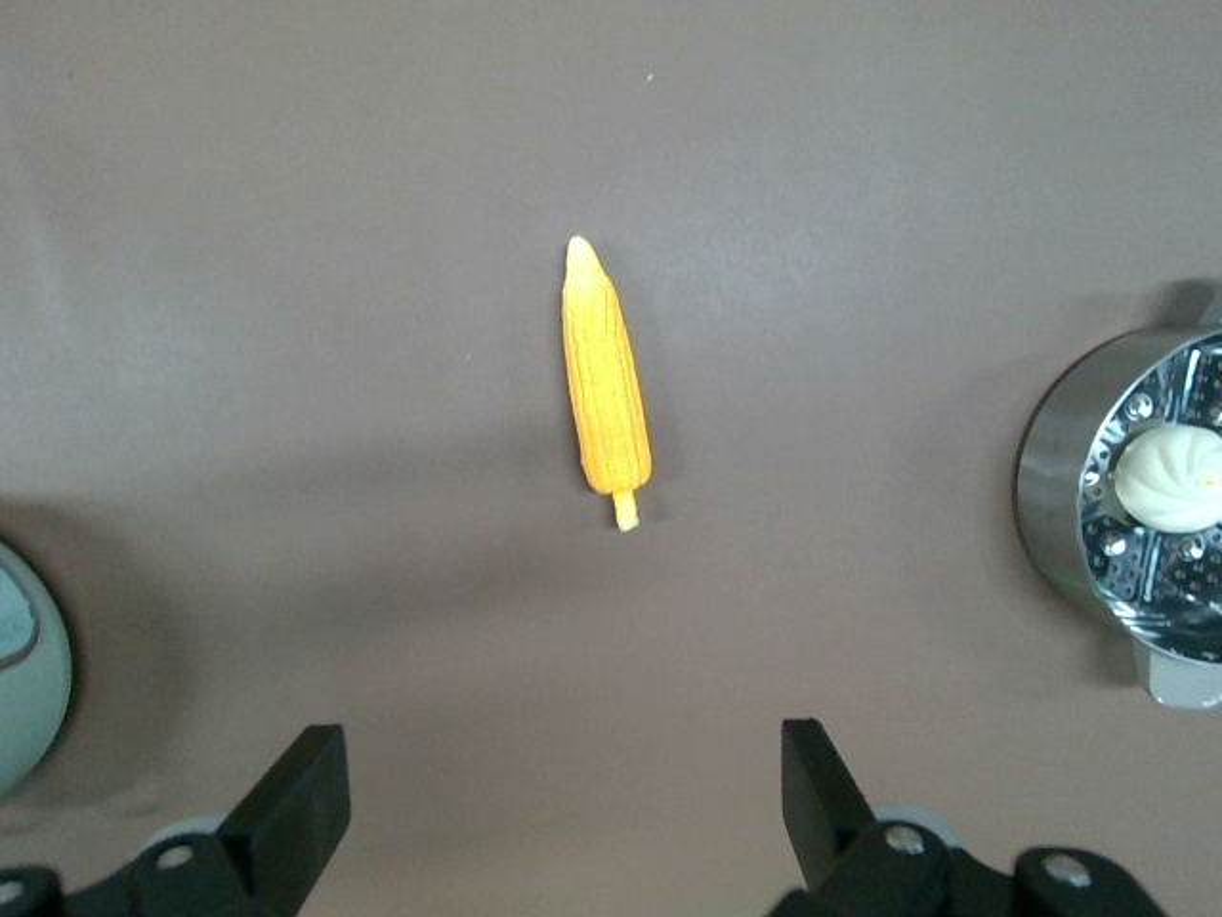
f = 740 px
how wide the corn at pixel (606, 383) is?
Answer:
I'd say 5.2 cm.
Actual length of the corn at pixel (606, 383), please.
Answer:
Roughly 21.7 cm at its longest.
